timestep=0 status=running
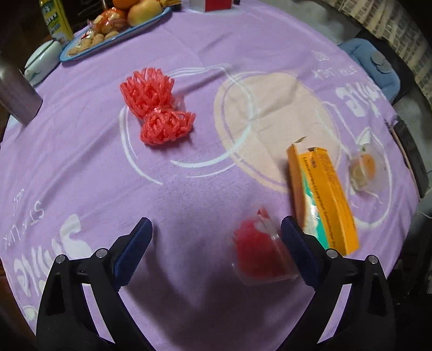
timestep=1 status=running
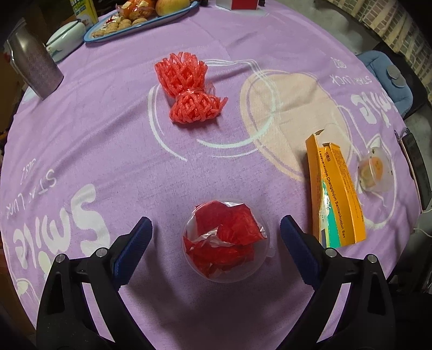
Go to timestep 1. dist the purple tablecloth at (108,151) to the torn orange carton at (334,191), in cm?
21.9
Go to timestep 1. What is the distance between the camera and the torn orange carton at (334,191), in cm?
11.9
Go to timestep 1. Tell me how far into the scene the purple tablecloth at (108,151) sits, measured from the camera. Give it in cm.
14.2
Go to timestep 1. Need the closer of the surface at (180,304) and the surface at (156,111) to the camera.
surface at (180,304)
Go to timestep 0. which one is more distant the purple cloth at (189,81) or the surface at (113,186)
purple cloth at (189,81)
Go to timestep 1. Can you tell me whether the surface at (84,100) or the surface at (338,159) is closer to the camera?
surface at (338,159)
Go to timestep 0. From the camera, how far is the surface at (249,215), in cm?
12.5
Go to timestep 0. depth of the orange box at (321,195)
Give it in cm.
10.6
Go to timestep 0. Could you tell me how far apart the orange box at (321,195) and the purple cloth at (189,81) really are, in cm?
17.7
